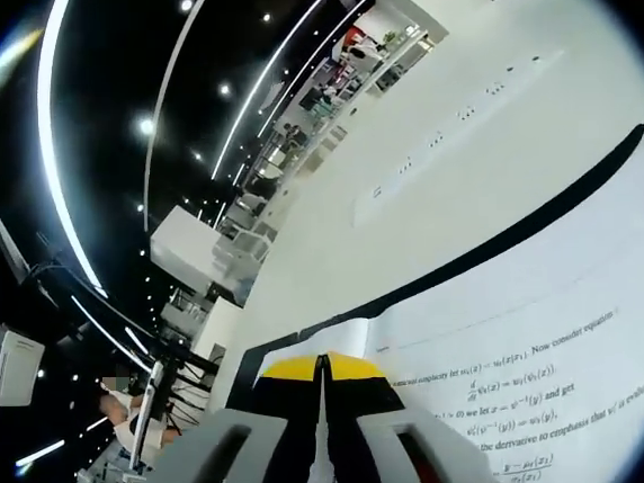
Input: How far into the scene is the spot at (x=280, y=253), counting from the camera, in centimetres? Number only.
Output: 53
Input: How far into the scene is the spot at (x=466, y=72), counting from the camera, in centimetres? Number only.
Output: 20
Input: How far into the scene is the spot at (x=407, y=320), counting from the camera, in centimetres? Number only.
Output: 10
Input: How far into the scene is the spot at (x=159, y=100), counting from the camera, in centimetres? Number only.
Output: 198
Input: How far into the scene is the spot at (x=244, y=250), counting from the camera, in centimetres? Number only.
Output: 333
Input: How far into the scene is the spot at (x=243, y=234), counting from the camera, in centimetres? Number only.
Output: 313
